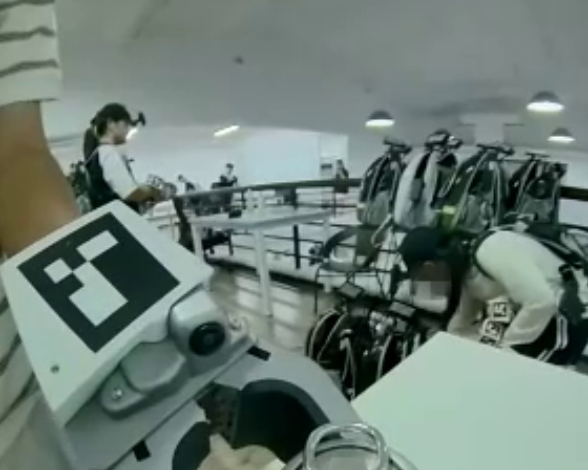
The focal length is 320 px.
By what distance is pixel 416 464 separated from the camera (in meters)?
0.208

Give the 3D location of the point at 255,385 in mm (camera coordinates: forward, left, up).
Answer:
(150, 22, -75)

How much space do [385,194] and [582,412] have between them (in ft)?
5.256

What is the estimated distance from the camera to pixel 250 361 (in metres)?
0.160

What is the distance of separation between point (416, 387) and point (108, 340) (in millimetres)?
320

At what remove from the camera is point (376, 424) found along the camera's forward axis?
0.260 meters

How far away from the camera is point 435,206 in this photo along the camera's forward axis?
1.541 metres

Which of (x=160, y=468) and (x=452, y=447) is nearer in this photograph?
(x=160, y=468)

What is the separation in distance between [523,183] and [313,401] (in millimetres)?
1868

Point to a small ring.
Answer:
[347,464]

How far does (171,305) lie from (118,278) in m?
0.027

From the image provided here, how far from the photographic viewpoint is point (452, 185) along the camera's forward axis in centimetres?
148.4

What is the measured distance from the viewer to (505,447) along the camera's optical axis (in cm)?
20.6

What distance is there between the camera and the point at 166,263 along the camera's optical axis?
0.152m

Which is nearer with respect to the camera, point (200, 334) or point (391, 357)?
point (200, 334)

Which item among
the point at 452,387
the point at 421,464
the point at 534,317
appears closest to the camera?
the point at 421,464

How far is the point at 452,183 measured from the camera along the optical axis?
1.482 metres

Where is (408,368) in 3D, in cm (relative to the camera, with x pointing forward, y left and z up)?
(35.1, -14.2, -16.1)
